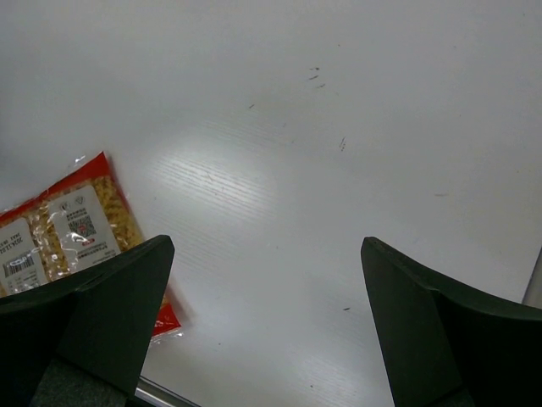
farther from camera: the spot at x=381, y=331 or the spot at x=483, y=108?

spot at x=483, y=108

Please tell me whether the spot at x=348, y=387 or the spot at x=243, y=34 is farther from the camera.

spot at x=243, y=34

distance from camera to the spot at x=272, y=39? Report lengths in centimeters. Digits only.

40.3

Does the gap between the lens and the spot at x=247, y=99 exceed 50 cm? Return a boolean.

False

depth from camera for the spot at x=319, y=95
Report lengths in centimeters. Digits only.

38.9

How far does the spot at x=247, y=99 sit from the spot at x=243, y=34? Report lengths in centimeters. Digits only.

8.5

